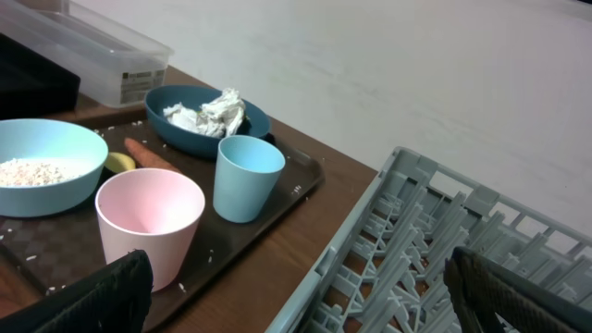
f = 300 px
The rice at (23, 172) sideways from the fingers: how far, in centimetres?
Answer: 27.2 cm left
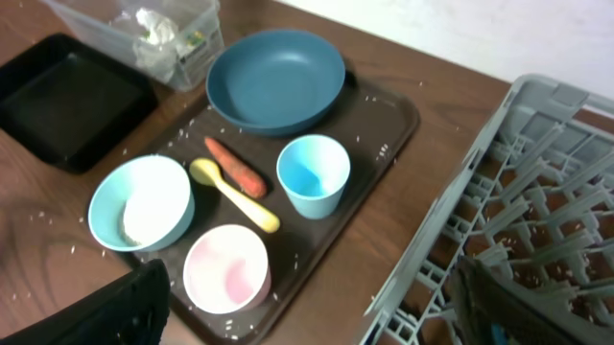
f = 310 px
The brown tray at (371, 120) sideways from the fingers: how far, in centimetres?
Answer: 9.6 cm right
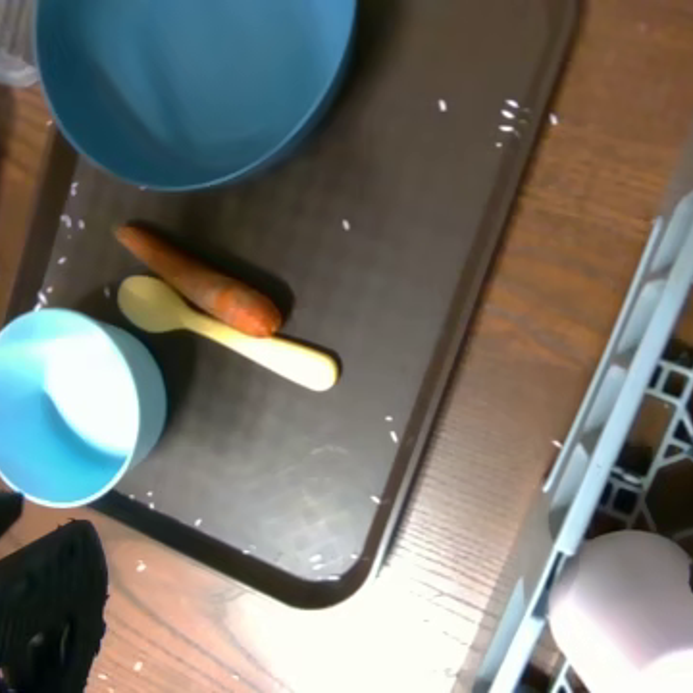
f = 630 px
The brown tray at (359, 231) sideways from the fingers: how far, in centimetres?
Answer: 1.9 cm left
